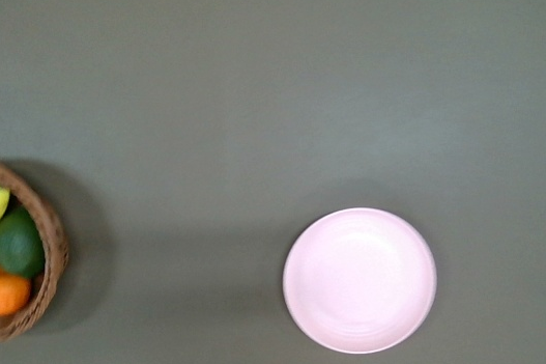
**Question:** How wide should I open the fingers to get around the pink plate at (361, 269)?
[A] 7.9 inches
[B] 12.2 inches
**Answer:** [A] 7.9 inches

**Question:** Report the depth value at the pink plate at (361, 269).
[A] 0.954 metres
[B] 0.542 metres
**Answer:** [B] 0.542 metres

